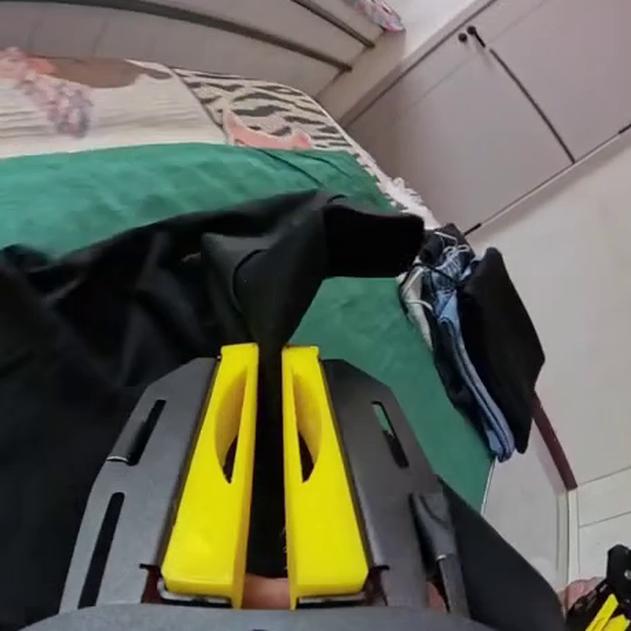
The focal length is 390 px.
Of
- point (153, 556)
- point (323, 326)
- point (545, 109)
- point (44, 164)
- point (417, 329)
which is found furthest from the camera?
point (545, 109)

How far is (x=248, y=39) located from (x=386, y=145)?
1222mm

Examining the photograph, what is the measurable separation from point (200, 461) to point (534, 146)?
2.644 metres

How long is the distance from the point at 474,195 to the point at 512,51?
95.3 cm

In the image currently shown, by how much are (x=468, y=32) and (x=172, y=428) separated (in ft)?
9.007

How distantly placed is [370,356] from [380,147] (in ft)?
7.222

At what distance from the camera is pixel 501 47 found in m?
1.904

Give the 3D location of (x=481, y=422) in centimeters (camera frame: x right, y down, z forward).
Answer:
(38.0, 23.2, 81.2)

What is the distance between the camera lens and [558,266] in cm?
221.0

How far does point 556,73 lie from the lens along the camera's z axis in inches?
72.03

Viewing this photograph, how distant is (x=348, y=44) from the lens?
2036mm

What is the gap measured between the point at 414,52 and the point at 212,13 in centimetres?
144.4

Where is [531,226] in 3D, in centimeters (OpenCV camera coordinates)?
(136.1, -58.0, 222.8)

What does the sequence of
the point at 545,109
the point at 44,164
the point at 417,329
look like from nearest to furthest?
the point at 44,164
the point at 417,329
the point at 545,109

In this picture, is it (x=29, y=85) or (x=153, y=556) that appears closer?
(x=153, y=556)

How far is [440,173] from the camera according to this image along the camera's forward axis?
2379mm

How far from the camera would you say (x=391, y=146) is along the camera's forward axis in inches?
95.84

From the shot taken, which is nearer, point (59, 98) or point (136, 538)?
point (136, 538)

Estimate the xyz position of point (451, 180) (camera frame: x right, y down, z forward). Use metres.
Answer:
(0.883, -0.872, 2.365)

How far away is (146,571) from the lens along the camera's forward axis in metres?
0.055

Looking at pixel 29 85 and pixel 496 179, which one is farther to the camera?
pixel 496 179

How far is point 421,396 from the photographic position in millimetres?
712

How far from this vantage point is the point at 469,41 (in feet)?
6.438
